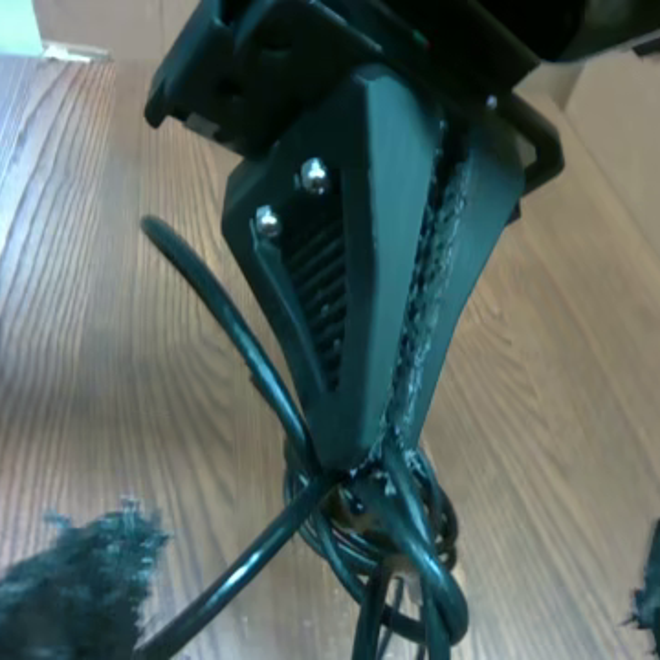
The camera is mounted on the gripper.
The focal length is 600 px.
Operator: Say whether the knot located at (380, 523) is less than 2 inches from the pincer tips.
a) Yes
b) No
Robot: a
